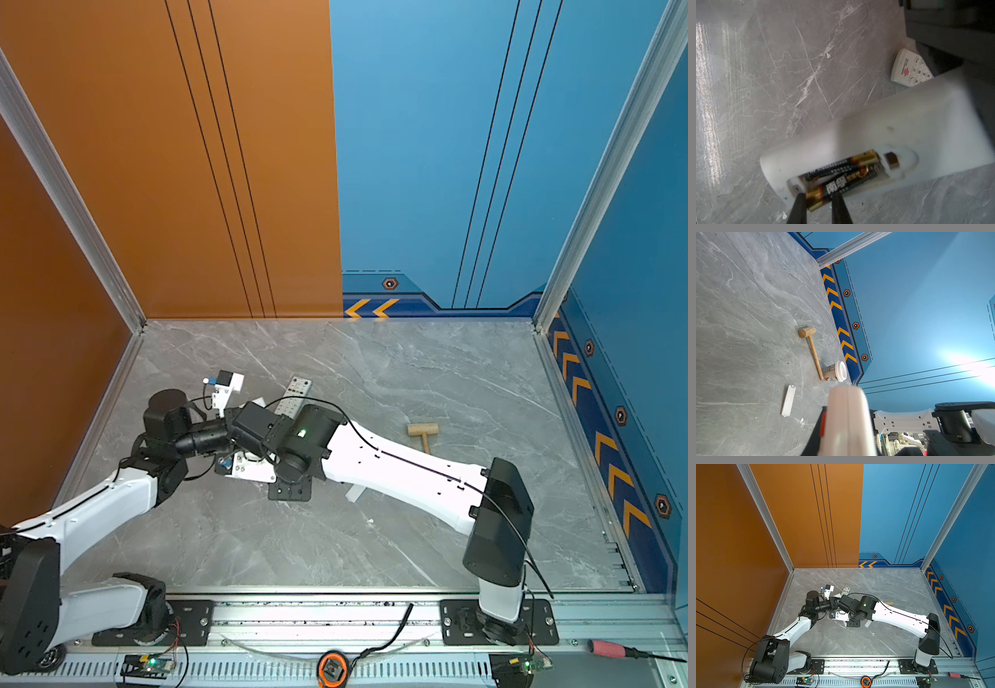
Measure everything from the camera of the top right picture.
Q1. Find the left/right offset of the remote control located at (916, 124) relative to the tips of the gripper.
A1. right: 1.6in

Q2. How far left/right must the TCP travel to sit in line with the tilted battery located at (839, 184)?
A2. right: 0.4in

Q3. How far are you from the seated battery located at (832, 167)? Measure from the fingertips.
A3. 0.8in

